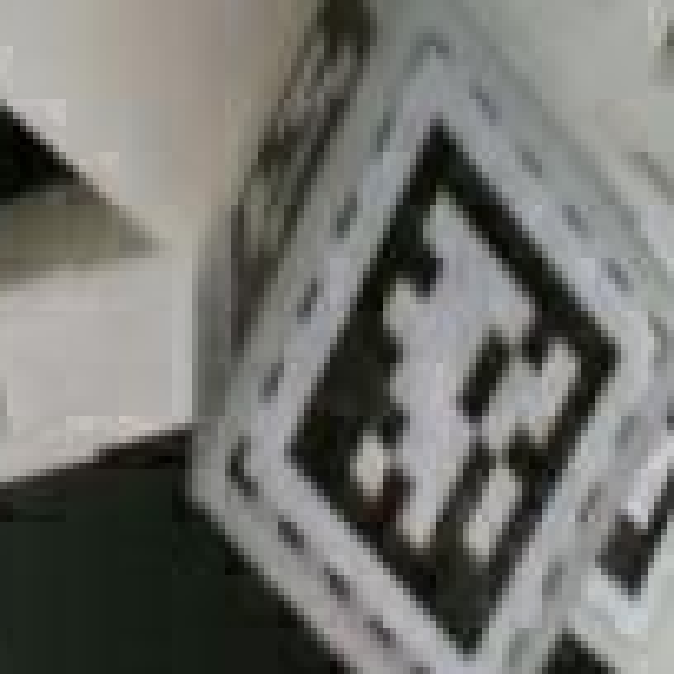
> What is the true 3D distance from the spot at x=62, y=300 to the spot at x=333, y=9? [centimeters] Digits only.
10.2
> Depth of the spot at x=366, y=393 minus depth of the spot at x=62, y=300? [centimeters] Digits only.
-10.2
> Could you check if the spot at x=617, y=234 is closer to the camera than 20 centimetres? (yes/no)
yes
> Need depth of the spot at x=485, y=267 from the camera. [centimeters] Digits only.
8.2
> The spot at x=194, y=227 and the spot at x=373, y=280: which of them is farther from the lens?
spot at x=194, y=227
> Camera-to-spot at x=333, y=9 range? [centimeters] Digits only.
9.7
